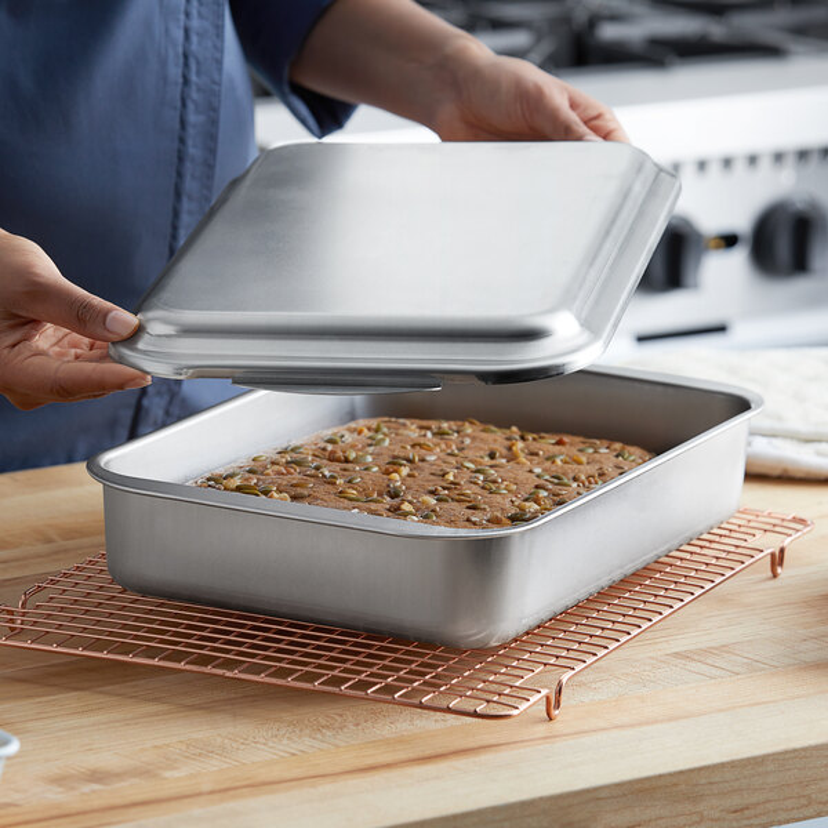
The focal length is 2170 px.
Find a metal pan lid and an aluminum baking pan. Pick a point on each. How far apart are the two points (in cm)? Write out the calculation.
Metal pan lid: at (405, 267), depth: about 121.9 cm
Aluminum baking pan: at (414, 552), depth: about 114.3 cm
Offset across the image: about 15.6 cm
Depth offset = 121.9 - 114.3 = 7.6 cm
Straight-line distance = sqrt(offset across the image^2 + depth offset^2) = sqrt(15.6^2 + 7.6^2) = 17.4 cm
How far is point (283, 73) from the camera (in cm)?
173.5
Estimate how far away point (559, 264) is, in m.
1.206
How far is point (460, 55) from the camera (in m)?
1.588
